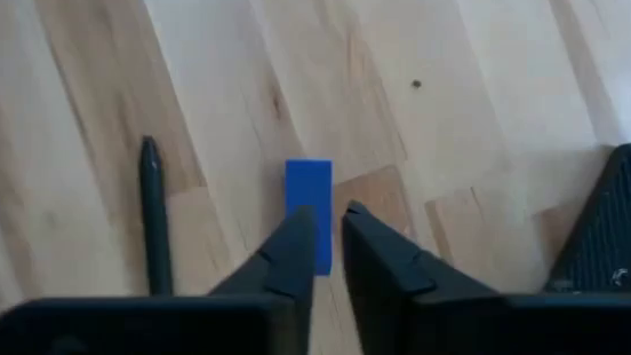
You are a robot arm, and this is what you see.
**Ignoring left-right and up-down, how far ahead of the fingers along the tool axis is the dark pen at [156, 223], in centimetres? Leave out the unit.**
4.1

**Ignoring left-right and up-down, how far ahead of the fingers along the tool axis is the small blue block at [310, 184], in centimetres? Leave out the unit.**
3.9

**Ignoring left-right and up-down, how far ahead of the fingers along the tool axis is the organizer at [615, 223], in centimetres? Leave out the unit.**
4.9

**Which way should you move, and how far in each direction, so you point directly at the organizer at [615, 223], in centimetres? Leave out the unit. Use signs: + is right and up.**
[13.2, -3.1]

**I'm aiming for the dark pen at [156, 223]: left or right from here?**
left

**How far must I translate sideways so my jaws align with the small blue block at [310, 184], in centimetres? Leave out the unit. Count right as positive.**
-0.5

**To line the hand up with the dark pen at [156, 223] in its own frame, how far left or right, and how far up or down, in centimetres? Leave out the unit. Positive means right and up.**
[-7.0, -2.6]

